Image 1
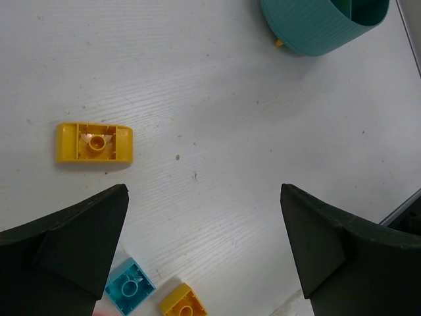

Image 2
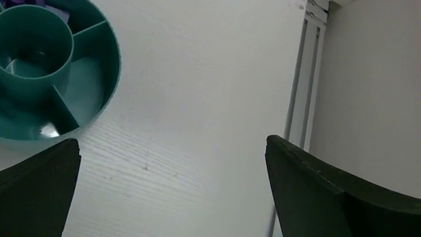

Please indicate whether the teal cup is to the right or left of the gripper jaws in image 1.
right
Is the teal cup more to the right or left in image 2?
left
